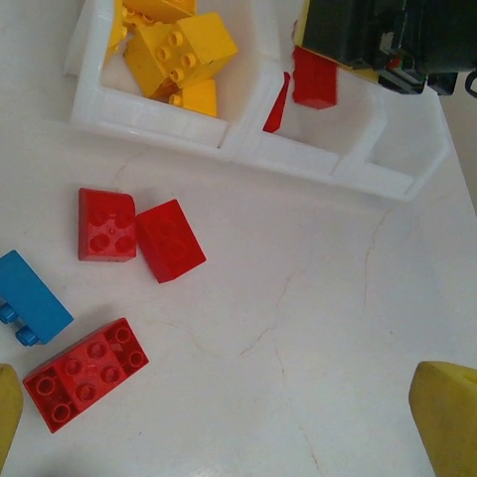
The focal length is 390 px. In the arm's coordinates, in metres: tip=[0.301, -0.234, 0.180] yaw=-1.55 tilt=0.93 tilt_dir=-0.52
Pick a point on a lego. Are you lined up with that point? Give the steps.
Lego: pixel (30, 305)
Spot straight below the gripper: (62, 373)
Offset right in the picture ~ -0.021 m
Offset up in the picture ~ 0.032 m
Picture right, in the arm's axes = (cos(yaw), sin(yaw)) = (cos(-1.55), sin(-1.55)) = (0.021, -1.000)
Picture up, in the arm's axes = (-sin(yaw), cos(yaw)) = (1.000, 0.021)
Move = offset right * picture right + offset up * picture up = -0.021 * (0.021, -1.000) + 0.032 * (1.000, 0.021) = (0.032, 0.022) m
Target = tip + move = (0.301, -0.234) + (0.032, 0.022) = (0.333, -0.212) m
Length of the move = sqrt(0.032**2 + 0.022**2) = 0.039 m
Lined up (within 0.02 m)? 0.039 >= 0.02, so no
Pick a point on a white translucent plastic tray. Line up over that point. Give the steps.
White translucent plastic tray: pixel (392, 156)
Spot straight below the gripper: (62, 373)
Offset right in the picture ~ 0.330 m
Offset up in the picture ~ 0.220 m
Picture right, in the arm's axes = (cos(yaw), sin(yaw)) = (cos(-1.55), sin(-1.55)) = (0.021, -1.000)
Picture up, in the arm's axes = (-sin(yaw), cos(yaw)) = (1.000, 0.021)
Move = offset right * picture right + offset up * picture up = 0.330 * (0.021, -1.000) + 0.220 * (1.000, 0.021) = (0.227, -0.325) m
Target = tip + move = (0.301, -0.234) + (0.227, -0.325) = (0.528, -0.559) m
Length of the move = sqrt(0.227**2 + (-0.325)**2) = 0.396 m
Lined up already (within 0.02 m)? 0.396 >= 0.02, so no
